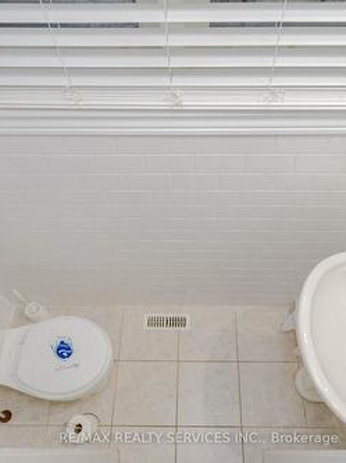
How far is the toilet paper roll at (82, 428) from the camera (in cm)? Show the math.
Edges: (66, 428), (98, 428)
Physical size ~ 14.1 cm
Size in the image = 98 - 66 = 32 px
Focal length ~ 370 px
Distance = focal length * physical size / size in the image = 370 * 14.1 / 32 = 163.0 cm
